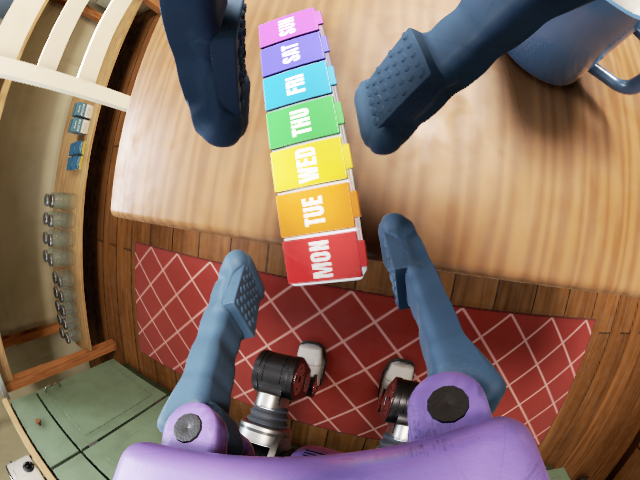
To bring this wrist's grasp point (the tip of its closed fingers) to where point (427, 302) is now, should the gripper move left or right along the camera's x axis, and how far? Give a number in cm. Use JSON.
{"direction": "right", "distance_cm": 3.4}

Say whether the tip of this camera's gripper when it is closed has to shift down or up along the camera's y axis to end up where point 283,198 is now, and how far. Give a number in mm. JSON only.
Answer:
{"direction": "up", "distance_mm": 32}

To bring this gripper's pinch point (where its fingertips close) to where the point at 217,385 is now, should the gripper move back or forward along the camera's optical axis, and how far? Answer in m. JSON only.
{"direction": "back", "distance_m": 0.060}

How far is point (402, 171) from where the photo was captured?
0.155 metres

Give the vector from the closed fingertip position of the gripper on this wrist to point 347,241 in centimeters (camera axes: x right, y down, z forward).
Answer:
(1.5, -0.9, 0.5)

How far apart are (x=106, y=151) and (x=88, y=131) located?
10.20 inches

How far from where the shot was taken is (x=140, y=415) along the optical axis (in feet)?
2.917

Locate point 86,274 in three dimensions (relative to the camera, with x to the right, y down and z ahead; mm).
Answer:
(-1650, 244, 1413)

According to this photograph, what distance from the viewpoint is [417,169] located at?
0.501 ft

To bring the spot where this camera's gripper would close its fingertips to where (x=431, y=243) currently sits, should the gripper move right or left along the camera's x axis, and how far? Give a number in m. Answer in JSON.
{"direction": "right", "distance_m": 0.068}

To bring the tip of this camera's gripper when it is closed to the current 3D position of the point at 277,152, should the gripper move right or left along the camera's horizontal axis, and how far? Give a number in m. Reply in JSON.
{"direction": "left", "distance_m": 0.023}

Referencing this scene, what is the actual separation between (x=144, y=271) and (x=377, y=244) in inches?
55.71

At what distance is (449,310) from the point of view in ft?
0.236

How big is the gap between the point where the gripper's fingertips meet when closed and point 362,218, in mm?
45

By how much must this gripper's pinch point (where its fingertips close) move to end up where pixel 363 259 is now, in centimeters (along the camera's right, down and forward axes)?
(2.4, 0.1, 0.4)

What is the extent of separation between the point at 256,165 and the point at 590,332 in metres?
1.321

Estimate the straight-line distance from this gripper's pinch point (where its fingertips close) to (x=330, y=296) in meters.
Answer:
0.835

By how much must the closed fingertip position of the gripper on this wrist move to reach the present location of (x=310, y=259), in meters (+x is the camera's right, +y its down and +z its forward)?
(-0.004, 0.001, 0.011)

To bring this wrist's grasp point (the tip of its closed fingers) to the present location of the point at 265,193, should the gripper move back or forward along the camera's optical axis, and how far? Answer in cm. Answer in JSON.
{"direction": "forward", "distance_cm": 4.4}

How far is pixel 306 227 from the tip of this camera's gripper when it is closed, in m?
0.020
